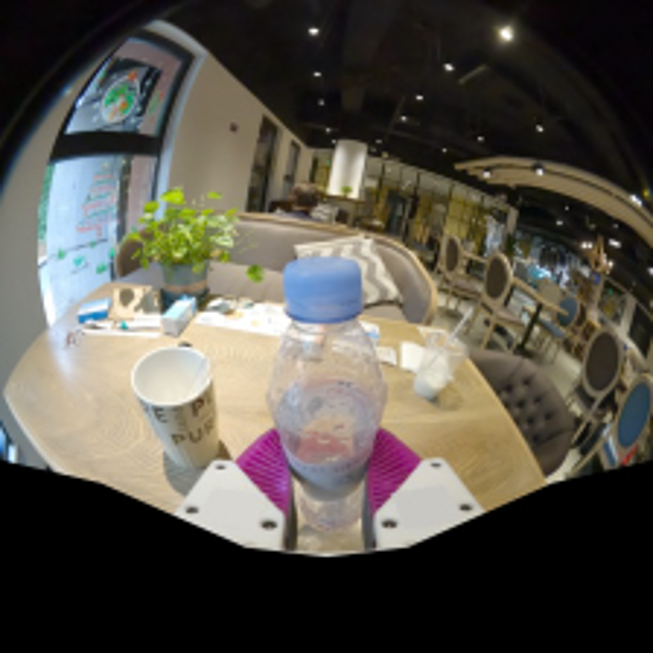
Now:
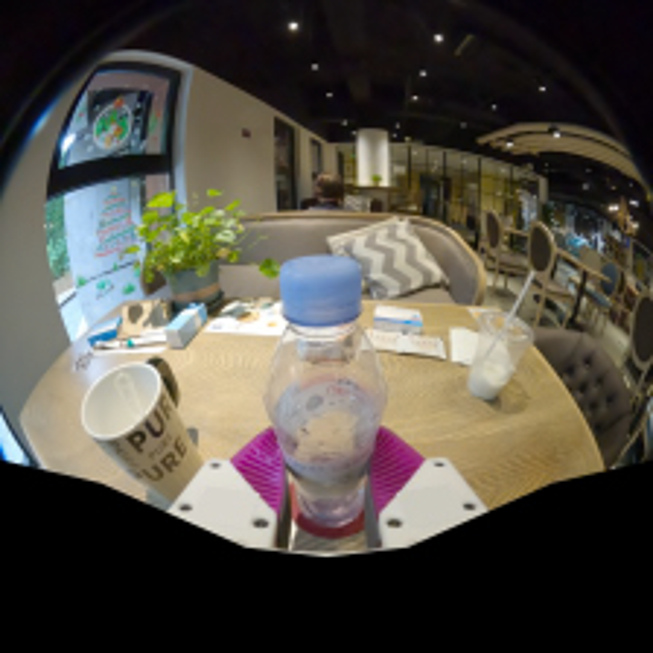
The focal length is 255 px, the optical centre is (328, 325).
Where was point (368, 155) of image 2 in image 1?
[343, 166]
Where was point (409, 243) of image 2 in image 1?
[371, 260]
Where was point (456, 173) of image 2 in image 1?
[426, 193]
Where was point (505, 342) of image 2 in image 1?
[445, 356]
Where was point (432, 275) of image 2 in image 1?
[388, 292]
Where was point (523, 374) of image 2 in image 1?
[459, 383]
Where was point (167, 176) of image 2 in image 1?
[154, 159]
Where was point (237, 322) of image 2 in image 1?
[224, 317]
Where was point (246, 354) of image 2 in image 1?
[236, 346]
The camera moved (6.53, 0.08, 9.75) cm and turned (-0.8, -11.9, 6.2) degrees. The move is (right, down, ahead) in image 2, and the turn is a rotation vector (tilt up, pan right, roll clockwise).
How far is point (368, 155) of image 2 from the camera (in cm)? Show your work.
Match in image 1: (343, 166)
Lens distortion: too large to triangulate
Estimated depth ≈ 415.6 cm
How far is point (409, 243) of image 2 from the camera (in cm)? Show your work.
Match in image 1: (371, 260)
Lens distortion: too large to triangulate
Estimated depth ≈ 118.1 cm
